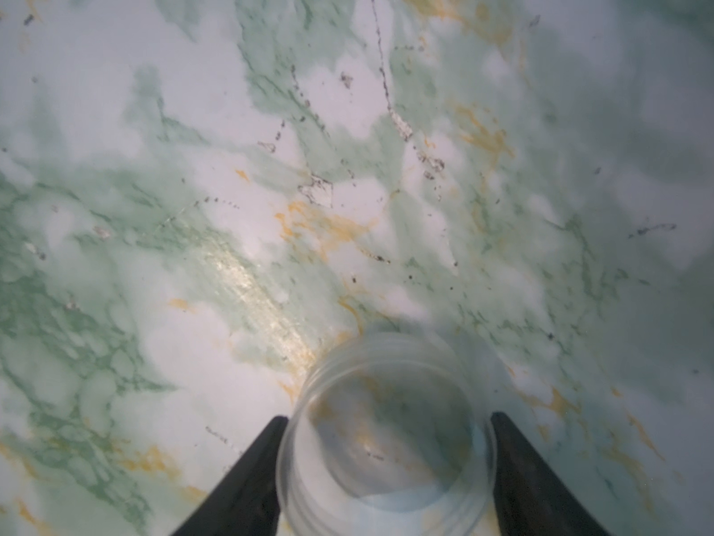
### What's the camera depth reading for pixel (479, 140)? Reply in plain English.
Around 10 centimeters.

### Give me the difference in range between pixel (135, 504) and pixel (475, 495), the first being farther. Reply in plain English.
Something like 3 centimeters.

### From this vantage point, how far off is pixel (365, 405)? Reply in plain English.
The depth is 10 centimeters.

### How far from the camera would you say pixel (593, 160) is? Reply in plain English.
10 centimeters or so.

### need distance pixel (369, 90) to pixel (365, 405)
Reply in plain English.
About 10 centimeters, straight-line.

